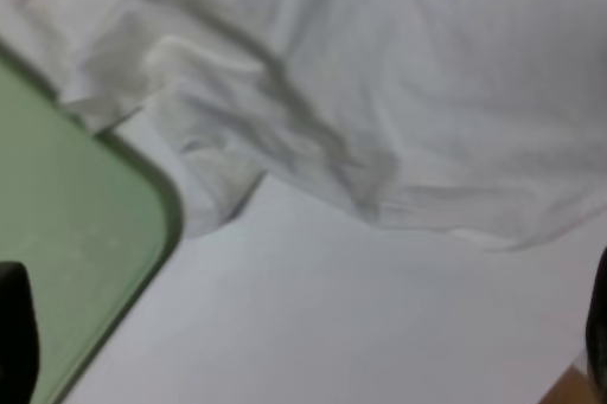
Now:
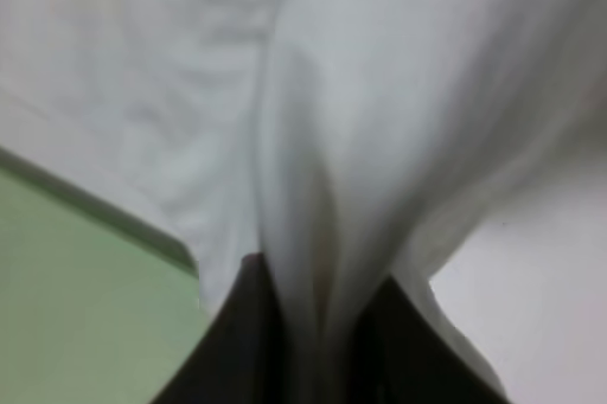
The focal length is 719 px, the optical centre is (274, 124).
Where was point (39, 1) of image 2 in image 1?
out of view
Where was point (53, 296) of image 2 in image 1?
out of view
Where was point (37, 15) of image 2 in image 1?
out of view
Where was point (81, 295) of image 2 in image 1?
out of view
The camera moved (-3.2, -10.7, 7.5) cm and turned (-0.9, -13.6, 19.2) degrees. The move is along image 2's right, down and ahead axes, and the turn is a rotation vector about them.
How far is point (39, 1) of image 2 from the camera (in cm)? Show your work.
Match in image 1: out of view, so can't triangulate
Estimated depth ≈ 40.4 cm
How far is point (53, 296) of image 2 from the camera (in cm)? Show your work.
Match in image 1: out of view, so can't triangulate
Estimated depth ≈ 42.8 cm
